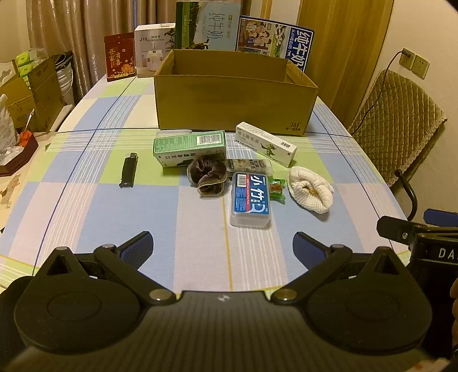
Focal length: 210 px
Input: Should someone behind the camera, looking the same way, grab the white knitted cloth near x=309, y=189 with their left or right hand to avoid reaching across their body? Format: JSON
Output: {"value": "right"}
Input: If the image were mistakenly rotated 180 degrees, which side of centre would the white knitted cloth near x=309, y=189 land on, left or right? Format: JSON
Output: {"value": "left"}
